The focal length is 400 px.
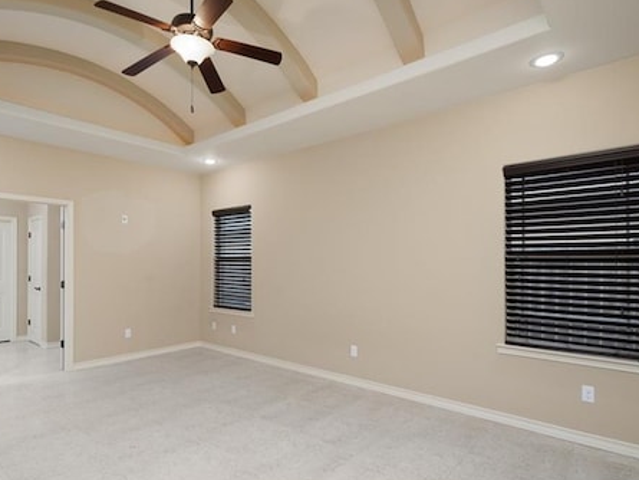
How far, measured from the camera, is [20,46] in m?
3.86

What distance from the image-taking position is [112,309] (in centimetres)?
524

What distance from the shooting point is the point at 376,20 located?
344cm

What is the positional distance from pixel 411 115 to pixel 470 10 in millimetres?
1000

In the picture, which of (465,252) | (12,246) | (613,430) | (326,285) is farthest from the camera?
(12,246)

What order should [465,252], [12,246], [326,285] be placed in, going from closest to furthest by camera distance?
[465,252] < [326,285] < [12,246]

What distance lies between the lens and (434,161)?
3.89 meters

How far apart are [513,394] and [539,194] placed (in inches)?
64.2

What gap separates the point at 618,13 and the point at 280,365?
14.7 feet

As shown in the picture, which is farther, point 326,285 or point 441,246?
point 326,285

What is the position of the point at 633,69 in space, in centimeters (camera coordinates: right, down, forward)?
(219, -118, 300)

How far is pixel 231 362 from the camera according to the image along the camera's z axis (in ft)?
17.0

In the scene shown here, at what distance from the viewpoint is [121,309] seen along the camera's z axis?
5.33 meters

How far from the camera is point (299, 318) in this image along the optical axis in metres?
4.93

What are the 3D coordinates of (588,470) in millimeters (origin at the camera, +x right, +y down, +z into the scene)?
(1711, 1480, 2572)

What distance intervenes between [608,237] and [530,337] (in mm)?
918

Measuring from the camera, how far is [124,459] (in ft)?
8.38

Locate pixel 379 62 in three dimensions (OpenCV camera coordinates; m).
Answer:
(0.52, -1.56, 3.71)

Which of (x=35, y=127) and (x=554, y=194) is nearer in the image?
(x=554, y=194)

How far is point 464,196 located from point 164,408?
330cm

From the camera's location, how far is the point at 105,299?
17.0 feet

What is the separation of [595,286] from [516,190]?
3.07ft

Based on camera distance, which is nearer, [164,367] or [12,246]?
[164,367]
